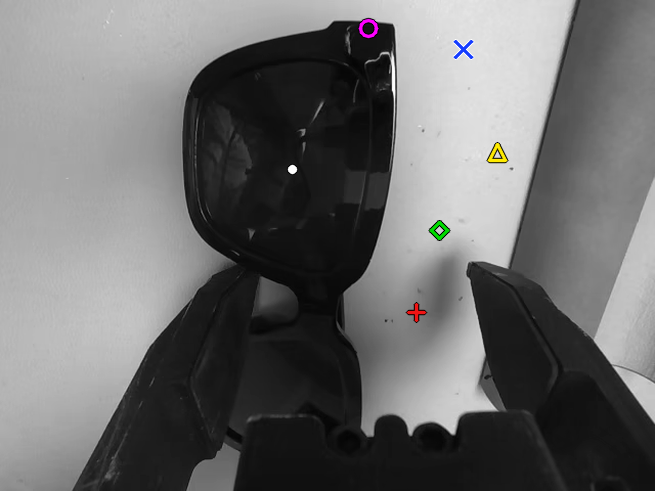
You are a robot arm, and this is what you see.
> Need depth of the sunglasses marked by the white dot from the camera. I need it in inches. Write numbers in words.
Four inches.
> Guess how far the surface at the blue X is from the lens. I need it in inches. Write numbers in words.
Four inches.
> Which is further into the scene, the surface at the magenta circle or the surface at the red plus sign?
The surface at the red plus sign.
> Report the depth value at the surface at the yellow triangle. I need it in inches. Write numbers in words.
Five inches.
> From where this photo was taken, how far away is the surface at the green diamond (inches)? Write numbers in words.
Five inches.
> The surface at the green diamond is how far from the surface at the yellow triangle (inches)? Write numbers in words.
One inch.
